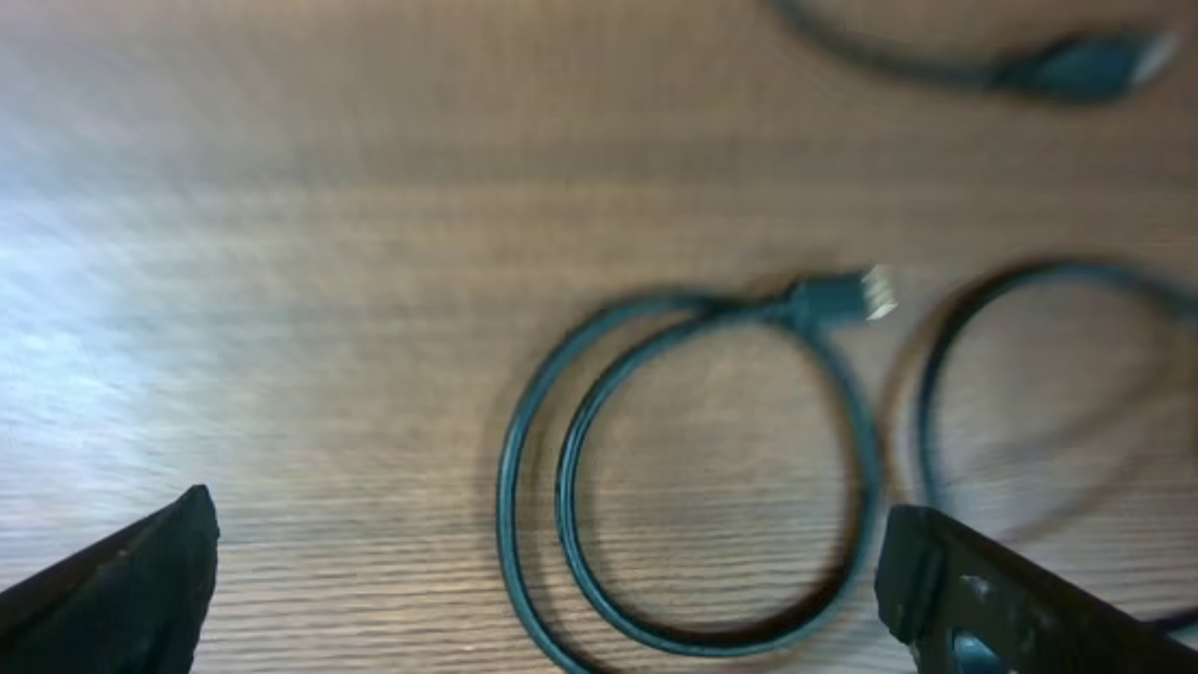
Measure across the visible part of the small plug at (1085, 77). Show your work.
Real size ≈ 2.3 cm
Endpoints: (1083, 35), (1087, 102)
Size in the image = √((1087 - 1083)² + (102 - 35)²) = 67 px
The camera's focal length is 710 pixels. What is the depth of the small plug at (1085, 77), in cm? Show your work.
Distance from the camera = focal length · real size / size in the image = 710 · 2.3 / 67 = 24.4 cm
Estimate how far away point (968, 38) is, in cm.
22.9
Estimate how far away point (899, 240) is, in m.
0.220
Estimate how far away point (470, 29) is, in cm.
22.1
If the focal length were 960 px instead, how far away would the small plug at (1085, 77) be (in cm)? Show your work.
Distance from the camera = focal length · real size / size in the image = 960 · 2.3 / 67 = 33.0 cm
